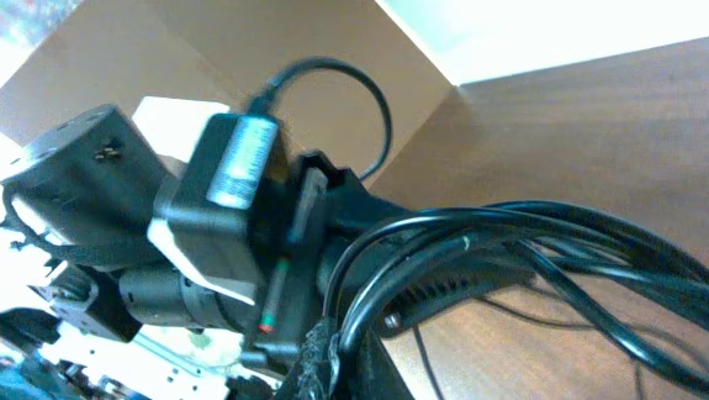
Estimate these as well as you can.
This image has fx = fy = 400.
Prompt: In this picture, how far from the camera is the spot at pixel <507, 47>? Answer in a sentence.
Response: The distance between the lens and the spot at pixel <507, 47> is 81.0 cm.

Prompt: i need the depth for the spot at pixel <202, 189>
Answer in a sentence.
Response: Seen from the camera, the spot at pixel <202, 189> lies at a depth of 10.7 cm.

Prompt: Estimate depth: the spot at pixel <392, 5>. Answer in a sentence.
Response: The distance from the camera to the spot at pixel <392, 5> is 98.7 cm.

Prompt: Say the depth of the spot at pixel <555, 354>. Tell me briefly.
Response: The depth of the spot at pixel <555, 354> is 39.0 cm.

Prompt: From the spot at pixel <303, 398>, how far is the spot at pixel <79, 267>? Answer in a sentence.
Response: The Euclidean distance from the spot at pixel <303, 398> to the spot at pixel <79, 267> measures 21.9 cm.

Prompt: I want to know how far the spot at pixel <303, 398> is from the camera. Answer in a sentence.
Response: The spot at pixel <303, 398> has a depth from the camera of 5.9 cm.

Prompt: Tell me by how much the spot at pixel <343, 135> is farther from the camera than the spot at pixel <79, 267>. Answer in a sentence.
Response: The extra depth of the spot at pixel <343, 135> over the spot at pixel <79, 267> is 81.9 cm.

